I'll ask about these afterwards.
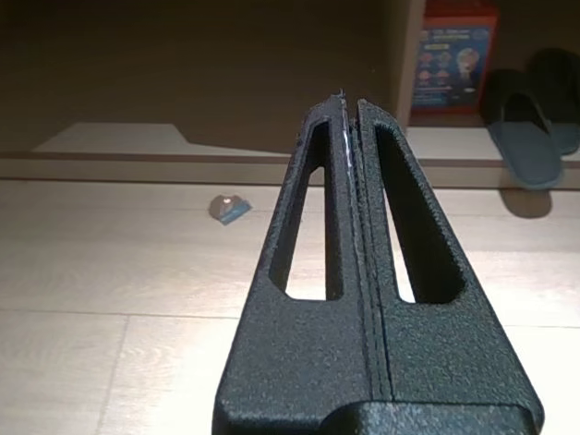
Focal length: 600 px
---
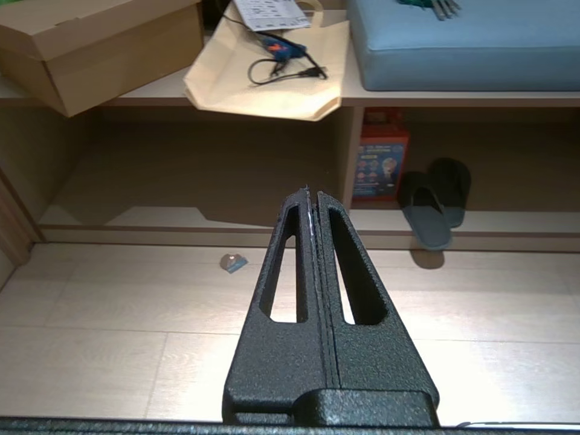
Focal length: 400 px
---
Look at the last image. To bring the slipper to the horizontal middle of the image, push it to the left.
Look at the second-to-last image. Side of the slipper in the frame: right.
